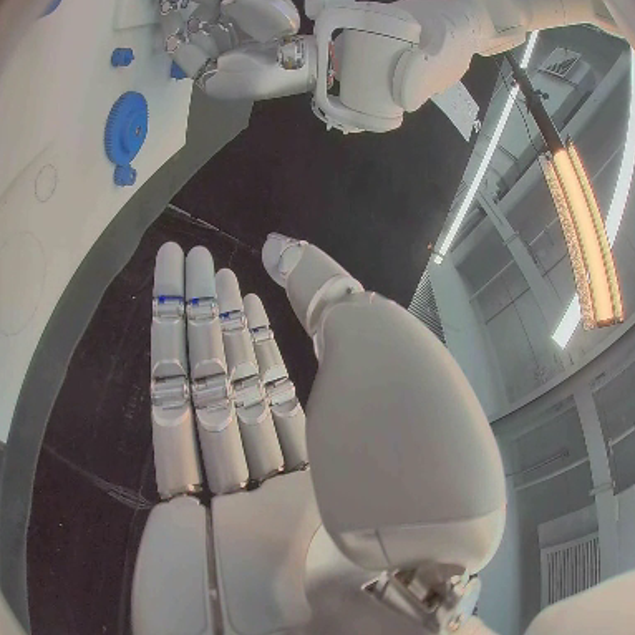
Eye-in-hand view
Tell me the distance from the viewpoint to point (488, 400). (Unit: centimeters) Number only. 161.6
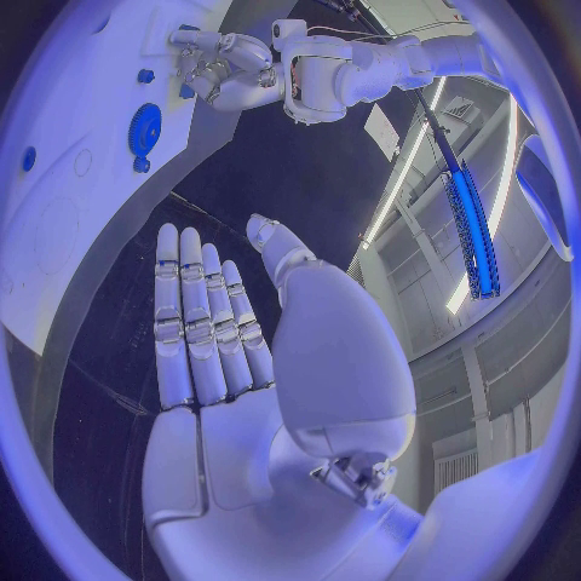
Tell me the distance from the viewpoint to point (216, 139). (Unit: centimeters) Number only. 43.2
